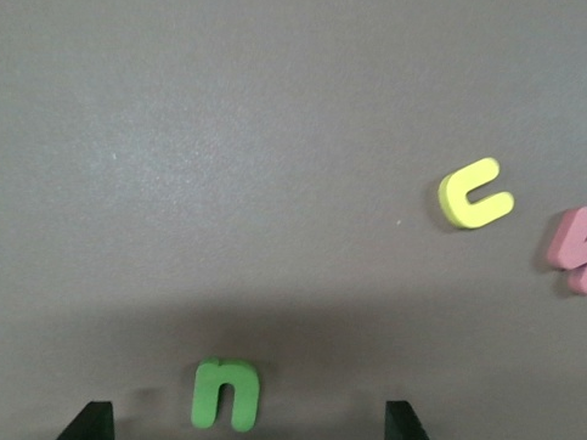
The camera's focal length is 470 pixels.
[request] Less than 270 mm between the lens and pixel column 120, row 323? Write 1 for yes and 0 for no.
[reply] 1
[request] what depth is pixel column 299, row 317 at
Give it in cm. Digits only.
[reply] 18.0
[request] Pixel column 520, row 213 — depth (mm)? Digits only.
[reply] 194
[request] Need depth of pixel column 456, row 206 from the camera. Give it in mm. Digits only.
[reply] 182
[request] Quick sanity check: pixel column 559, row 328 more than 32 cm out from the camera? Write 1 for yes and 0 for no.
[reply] 0
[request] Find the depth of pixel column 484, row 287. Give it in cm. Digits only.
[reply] 19.0
